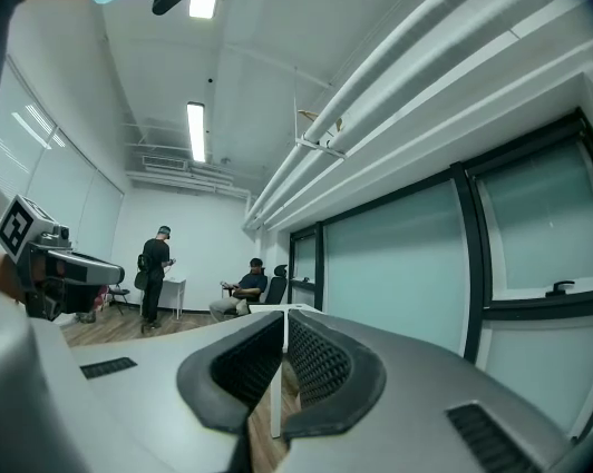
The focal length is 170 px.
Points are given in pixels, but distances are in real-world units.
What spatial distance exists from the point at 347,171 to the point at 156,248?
9.992 ft

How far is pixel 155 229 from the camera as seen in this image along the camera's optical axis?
295.9 cm

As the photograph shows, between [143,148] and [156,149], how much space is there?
1.021 feet

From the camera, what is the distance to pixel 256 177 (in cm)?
360.2

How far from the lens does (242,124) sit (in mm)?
2292

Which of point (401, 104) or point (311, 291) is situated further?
point (311, 291)

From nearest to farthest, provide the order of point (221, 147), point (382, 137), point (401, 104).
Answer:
point (401, 104) → point (382, 137) → point (221, 147)

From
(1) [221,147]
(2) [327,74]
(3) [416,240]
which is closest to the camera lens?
(3) [416,240]

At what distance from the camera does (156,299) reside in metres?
2.267

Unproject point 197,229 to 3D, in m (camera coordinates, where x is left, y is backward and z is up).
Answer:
(2.183, -3.401, 0.134)

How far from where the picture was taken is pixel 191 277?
3.199 m

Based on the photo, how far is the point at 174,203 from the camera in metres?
3.228

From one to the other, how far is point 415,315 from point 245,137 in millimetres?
3294

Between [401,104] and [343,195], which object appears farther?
[343,195]

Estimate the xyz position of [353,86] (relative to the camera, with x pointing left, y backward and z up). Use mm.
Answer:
(-295, -644, 744)

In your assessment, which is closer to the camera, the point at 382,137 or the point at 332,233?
the point at 382,137

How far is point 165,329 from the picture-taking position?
6.800ft

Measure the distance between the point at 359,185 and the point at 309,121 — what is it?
1458 mm

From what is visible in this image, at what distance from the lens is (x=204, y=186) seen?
3.227 meters

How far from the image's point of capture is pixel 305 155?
1230 millimetres

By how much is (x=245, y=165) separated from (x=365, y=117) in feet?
10.065

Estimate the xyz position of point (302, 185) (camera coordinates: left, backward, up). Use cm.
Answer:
(-6.6, -170.2, 53.2)

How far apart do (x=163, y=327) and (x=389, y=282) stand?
3.252 m
